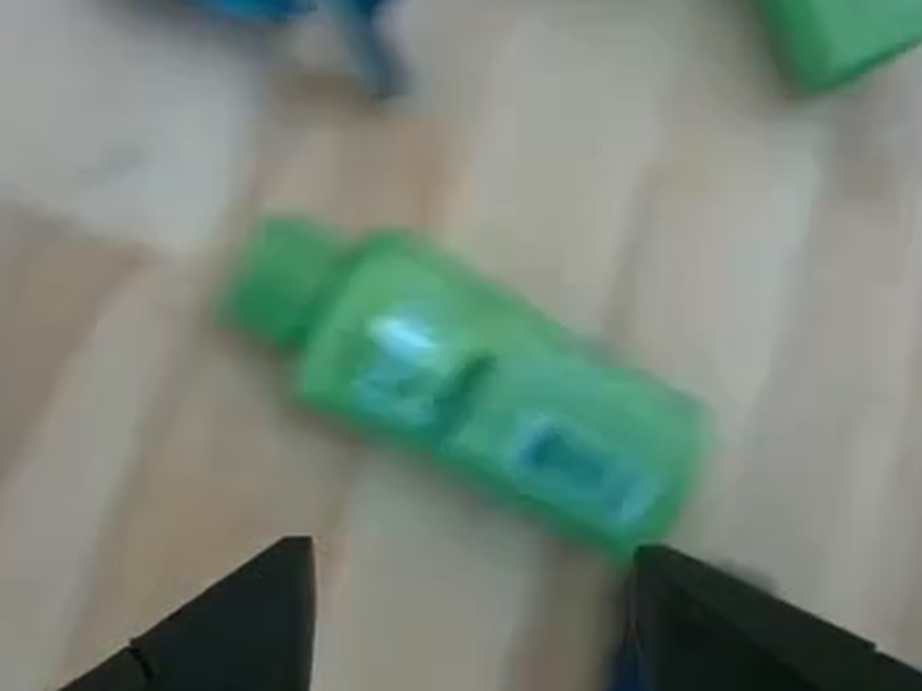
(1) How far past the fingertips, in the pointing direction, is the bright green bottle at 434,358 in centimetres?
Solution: roughly 5.6 cm
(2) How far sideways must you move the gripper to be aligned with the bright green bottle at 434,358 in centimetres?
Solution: left 0.4 cm
